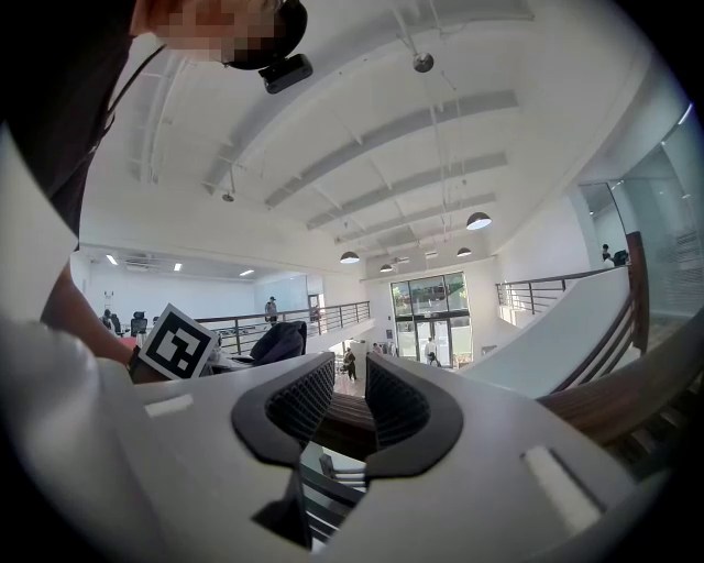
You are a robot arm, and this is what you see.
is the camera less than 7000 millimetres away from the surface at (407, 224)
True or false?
True.

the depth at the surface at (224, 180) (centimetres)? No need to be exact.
~228 centimetres.

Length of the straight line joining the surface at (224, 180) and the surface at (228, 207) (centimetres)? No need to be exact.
~79 centimetres.

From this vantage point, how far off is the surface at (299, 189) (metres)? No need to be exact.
~3.09 metres.

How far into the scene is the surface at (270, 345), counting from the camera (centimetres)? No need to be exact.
~19 centimetres.

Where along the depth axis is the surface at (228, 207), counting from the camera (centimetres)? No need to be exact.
~293 centimetres.

